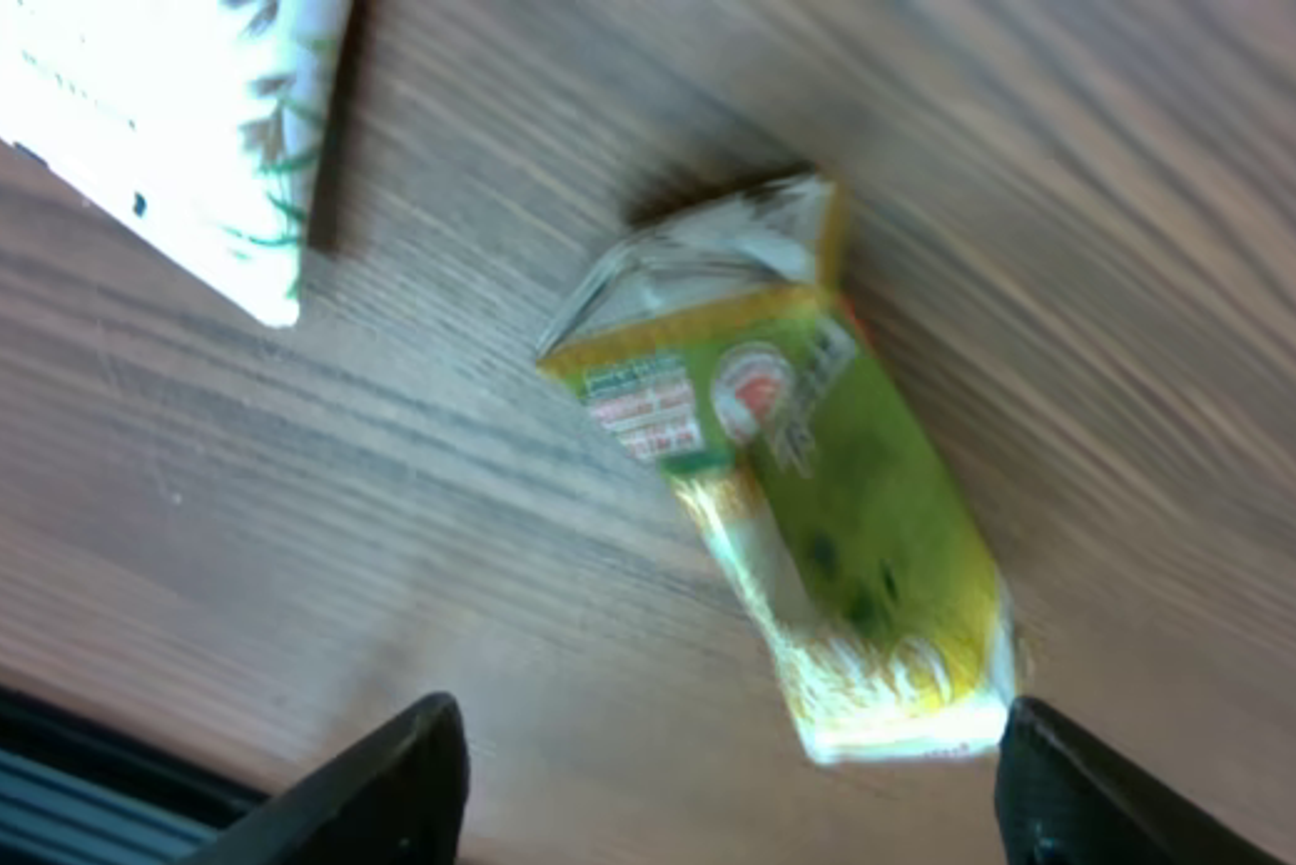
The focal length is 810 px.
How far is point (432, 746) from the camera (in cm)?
8.7
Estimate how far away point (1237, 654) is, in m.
0.222
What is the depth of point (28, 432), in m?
0.219
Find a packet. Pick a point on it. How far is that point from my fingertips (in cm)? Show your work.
Where the fingertips would meet: pixel (726, 742), depth ≈ 9.5 cm
Packet: pixel (704, 345), depth ≈ 13.1 cm
Ahead = object depth − fingertip depth = 13.1 − 9.5 = 3.6 cm
Right of the fingertips ≈ -0.4 cm
Down from the fingertips ≈ -5.1 cm
Distance = √(ahead² + right² + down²) = √(3.6² + (-0.4)² + (-5.1)²) = 6.3 cm
